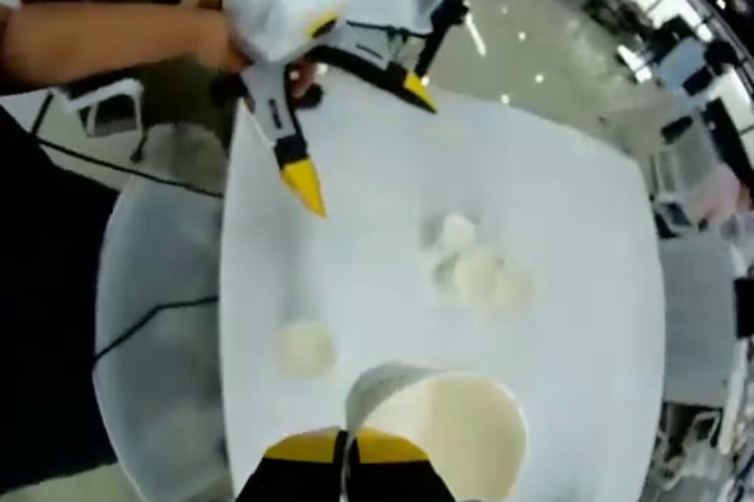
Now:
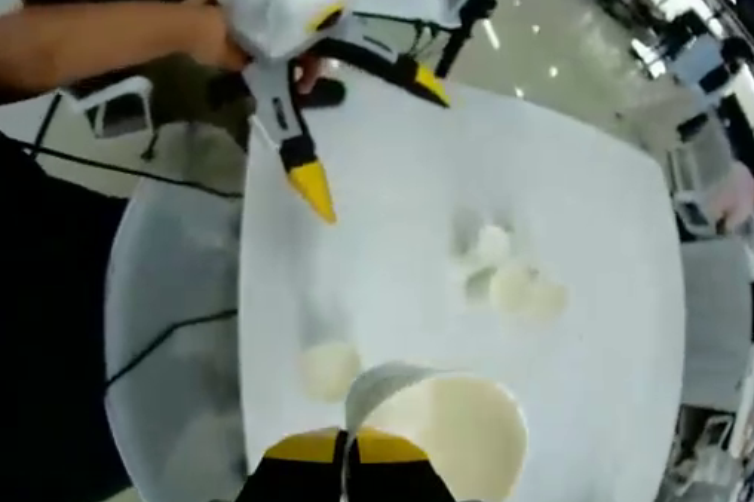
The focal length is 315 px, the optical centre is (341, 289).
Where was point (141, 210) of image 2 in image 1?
[130, 203]
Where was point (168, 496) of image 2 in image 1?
[150, 474]
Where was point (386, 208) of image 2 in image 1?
[359, 202]
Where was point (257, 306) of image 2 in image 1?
[237, 293]
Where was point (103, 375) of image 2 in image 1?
[92, 351]
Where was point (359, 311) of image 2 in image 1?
[333, 298]
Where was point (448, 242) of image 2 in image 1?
[420, 235]
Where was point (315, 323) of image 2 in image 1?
[295, 305]
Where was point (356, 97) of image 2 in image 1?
[338, 100]
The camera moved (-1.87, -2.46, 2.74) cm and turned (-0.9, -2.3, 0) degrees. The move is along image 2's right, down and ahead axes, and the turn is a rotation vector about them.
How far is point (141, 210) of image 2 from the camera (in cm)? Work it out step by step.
Same point in image 1: (130, 203)
Lens distortion: too large to triangulate
Estimated depth: about 29.1 cm
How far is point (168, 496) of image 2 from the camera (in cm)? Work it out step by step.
Same point in image 1: (150, 474)
Lens distortion: too large to triangulate
Estimated depth: about 28.4 cm
